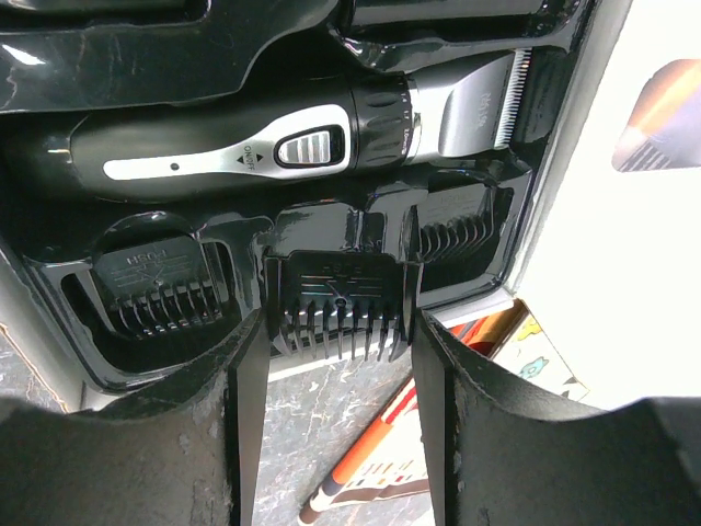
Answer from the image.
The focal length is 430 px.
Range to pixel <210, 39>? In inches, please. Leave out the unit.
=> 4.3
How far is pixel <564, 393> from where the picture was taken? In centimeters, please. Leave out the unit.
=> 46.9
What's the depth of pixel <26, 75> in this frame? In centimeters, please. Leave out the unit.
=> 9.9
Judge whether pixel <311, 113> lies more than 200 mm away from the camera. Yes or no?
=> No
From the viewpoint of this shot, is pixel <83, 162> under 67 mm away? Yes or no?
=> No
